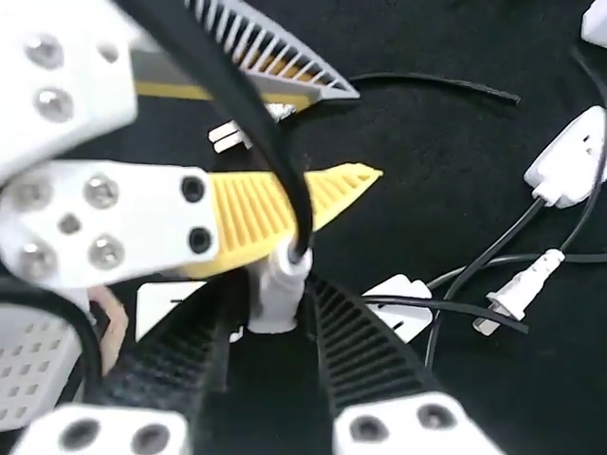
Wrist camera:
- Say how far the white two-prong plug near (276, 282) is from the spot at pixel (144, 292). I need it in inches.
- 5.7 in
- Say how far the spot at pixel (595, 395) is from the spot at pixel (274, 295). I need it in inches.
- 7.7 in
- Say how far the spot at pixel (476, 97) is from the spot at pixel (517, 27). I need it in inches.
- 2.3 in
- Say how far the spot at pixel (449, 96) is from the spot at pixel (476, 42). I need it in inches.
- 1.7 in
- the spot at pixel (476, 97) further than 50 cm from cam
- no
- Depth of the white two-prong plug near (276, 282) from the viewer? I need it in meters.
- 0.112 m
